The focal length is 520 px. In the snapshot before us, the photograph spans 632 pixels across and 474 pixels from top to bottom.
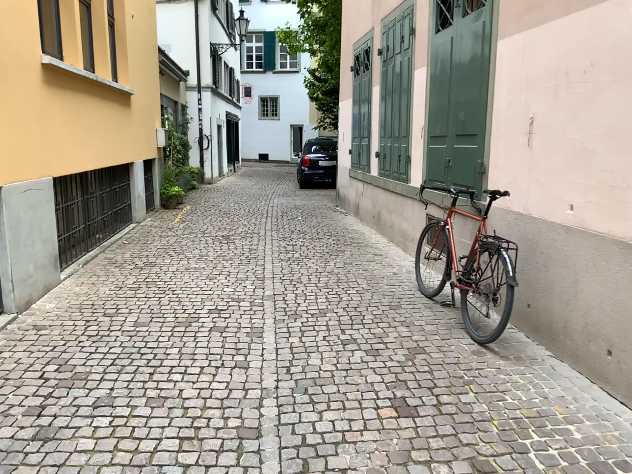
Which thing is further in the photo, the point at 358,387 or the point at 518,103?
the point at 518,103

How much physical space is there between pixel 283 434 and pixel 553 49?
2925 mm

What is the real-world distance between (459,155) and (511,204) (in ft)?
3.40

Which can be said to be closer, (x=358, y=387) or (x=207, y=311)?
(x=358, y=387)

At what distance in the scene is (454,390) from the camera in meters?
3.06

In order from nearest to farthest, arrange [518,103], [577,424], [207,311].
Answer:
[577,424]
[518,103]
[207,311]

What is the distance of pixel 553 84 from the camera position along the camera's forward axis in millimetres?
3436

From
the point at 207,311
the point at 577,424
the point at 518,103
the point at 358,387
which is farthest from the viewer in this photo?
the point at 207,311

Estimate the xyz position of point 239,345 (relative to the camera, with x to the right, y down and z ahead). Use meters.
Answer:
(-0.51, 0.77, 3.73)

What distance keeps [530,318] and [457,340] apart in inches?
21.6

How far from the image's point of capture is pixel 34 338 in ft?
12.2

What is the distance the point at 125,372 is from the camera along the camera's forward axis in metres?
3.24

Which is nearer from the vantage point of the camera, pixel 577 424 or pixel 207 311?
pixel 577 424

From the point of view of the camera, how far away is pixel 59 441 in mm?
2494

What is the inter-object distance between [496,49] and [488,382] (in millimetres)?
2620

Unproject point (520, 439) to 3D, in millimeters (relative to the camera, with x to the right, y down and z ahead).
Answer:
(1021, 982, 2549)

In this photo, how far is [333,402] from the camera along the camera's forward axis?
295 centimetres

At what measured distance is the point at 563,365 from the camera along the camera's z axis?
3.34 meters

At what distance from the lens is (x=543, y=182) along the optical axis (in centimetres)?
356

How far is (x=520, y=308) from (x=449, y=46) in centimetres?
259

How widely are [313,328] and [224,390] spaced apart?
1.15m

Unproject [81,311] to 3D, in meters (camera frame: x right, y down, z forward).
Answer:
(-1.89, 0.61, 4.33)

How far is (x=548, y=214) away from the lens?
351 cm
